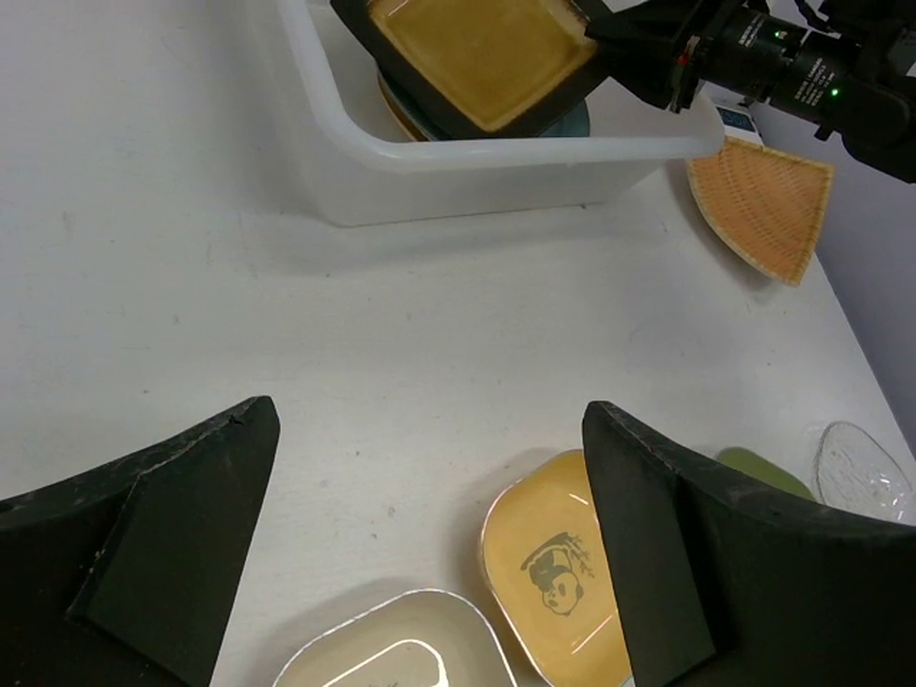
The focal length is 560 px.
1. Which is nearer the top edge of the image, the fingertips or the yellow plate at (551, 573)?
The fingertips are closer to the top edge than the yellow plate at (551, 573).
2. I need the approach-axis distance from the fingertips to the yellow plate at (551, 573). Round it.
The yellow plate at (551, 573): 2 inches.
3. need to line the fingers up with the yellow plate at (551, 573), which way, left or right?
I'm going with right.
